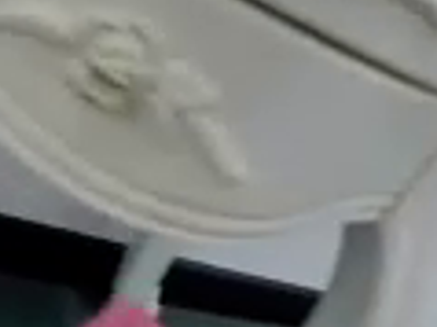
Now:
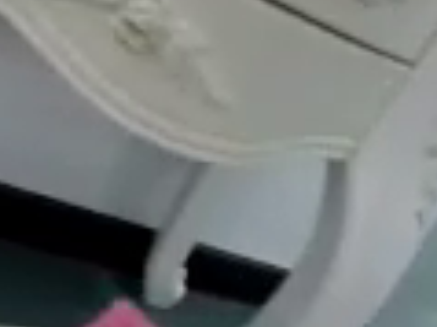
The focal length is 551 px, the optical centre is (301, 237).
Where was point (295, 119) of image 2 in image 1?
[330, 185]
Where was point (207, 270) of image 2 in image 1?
[191, 287]
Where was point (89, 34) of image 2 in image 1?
[37, 86]
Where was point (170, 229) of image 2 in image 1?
[142, 248]
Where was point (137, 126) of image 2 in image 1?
[114, 209]
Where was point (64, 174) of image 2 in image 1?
[18, 188]
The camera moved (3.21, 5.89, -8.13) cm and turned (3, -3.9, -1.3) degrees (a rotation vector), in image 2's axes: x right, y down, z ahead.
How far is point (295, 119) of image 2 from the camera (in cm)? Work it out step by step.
Match in image 1: (330, 185)
Lens distortion: small
With the camera's turn undone = (330, 185) rotated by (-3, 3.9, 1.3) degrees = (368, 215)
Parallax in y = 215 − 119 = 96 px
Pixels from centre = 215 − 237 = -22 px
Depth = (focal length × move down − pixels from centre × move ahead) / parallax = (551 × 5.89 − (-22) × (-8.13)) / 96 = (3245.39 − 178.86) / 96 = 3066.53 / 96 = 31.9 cm
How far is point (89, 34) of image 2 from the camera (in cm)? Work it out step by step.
Match in image 1: (37, 86)
Lens distortion: too large to triangulate
Depth ≈ 25.3 cm
